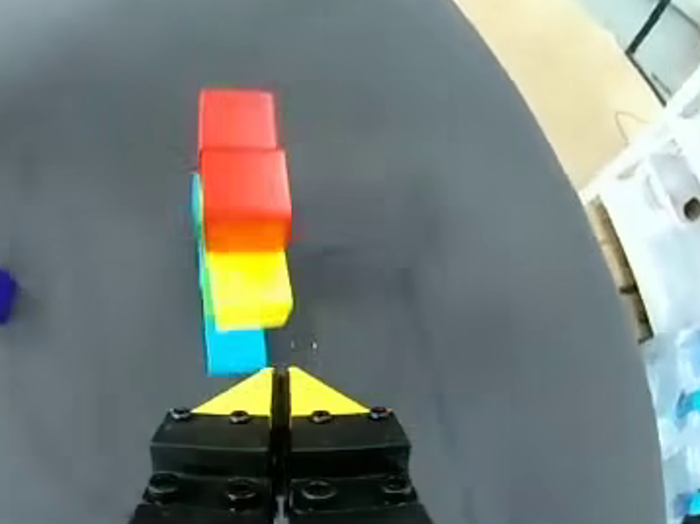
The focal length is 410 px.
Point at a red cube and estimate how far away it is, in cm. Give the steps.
Pixel: (247, 206)
Edge pixels: (245, 149), (245, 251)
Span in the image = 251 − 149 = 102 px
Actual span ≈ 3.7 cm
Distance from the camera = focal length × actual span ÷ span in the image = 410 × 3.7 ÷ 102 = 14.9 cm
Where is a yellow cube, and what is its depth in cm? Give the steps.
Pixel: (251, 290)
Edge pixels: (209, 291), (289, 287)
Span in the image = √((289 − 209)² + (291 − 287)²) = 80 px
Actual span ≈ 3.0 cm
Distance from the camera = focal length × actual span ÷ span in the image = 410 × 3.0 ÷ 80 = 15.4 cm
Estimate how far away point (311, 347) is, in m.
0.234
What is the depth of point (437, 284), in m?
0.266
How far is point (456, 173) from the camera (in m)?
0.317
